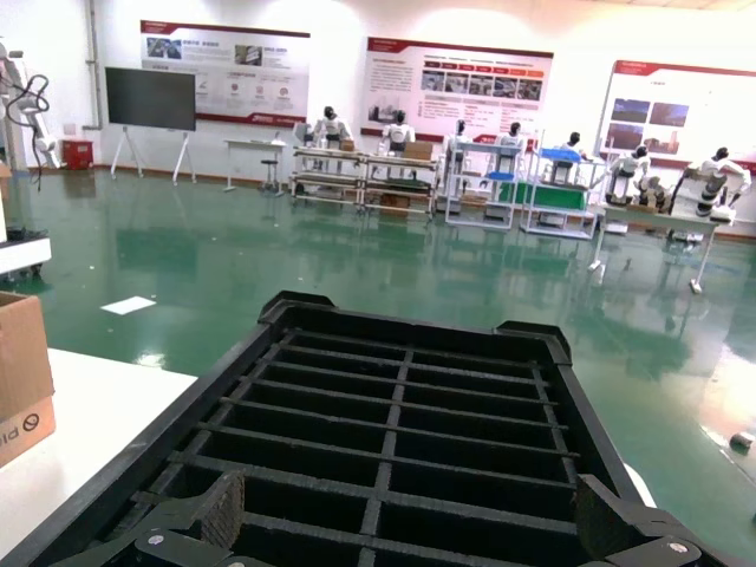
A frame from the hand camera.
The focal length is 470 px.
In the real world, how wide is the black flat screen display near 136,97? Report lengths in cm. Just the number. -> 69.7
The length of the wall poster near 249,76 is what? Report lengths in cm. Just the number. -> 227.7
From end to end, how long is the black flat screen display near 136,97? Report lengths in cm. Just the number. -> 118.1
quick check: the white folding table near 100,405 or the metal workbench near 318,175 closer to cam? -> white folding table
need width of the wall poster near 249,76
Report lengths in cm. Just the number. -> 119.4
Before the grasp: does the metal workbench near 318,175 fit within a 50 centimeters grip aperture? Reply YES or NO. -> NO
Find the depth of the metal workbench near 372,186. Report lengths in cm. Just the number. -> 592.4
